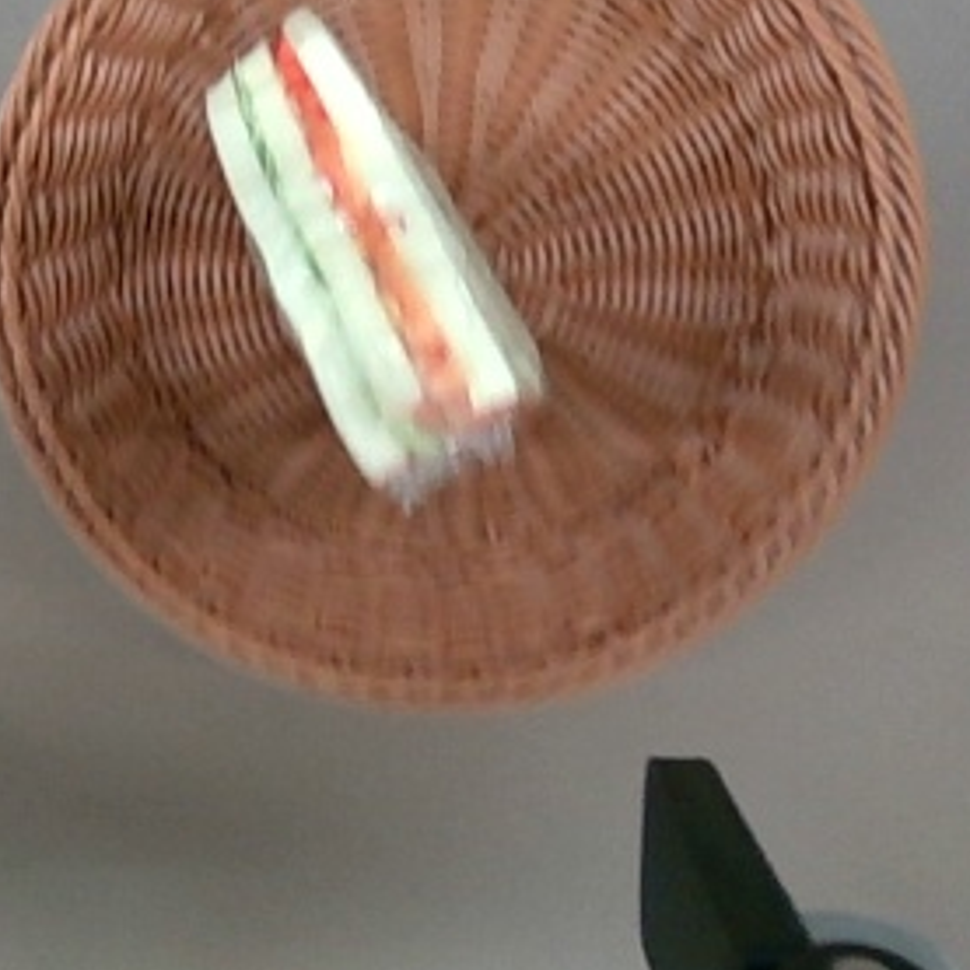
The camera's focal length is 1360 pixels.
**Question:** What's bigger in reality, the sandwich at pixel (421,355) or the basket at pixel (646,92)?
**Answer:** basket

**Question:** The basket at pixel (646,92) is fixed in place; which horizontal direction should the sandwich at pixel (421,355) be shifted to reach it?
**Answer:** right

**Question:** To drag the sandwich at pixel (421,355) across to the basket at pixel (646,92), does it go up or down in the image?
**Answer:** up

